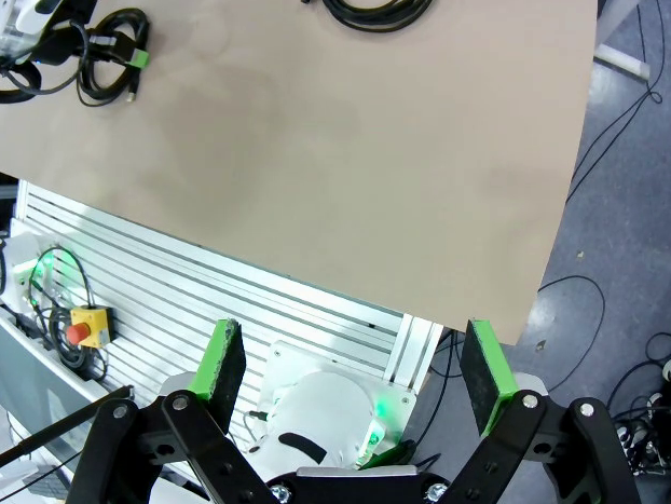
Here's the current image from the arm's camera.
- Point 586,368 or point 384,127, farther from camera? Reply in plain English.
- Point 586,368 sits farther back.
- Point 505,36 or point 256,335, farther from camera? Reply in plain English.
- Point 256,335 sits farther back.
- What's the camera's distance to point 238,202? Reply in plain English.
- About 43.9 cm from the camera.
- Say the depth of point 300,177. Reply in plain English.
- Its depth is about 41.5 cm.
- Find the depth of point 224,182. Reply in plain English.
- I'd say 44.1 cm.
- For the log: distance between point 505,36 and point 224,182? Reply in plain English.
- Just about 35.5 cm.
